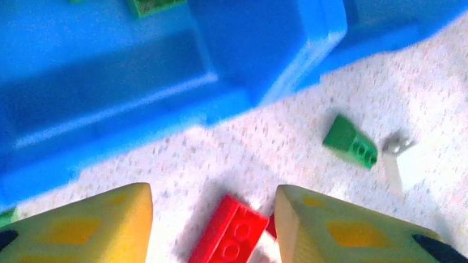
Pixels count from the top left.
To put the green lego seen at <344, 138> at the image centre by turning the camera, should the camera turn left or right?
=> right
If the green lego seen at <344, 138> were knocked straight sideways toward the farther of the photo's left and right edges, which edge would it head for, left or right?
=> left
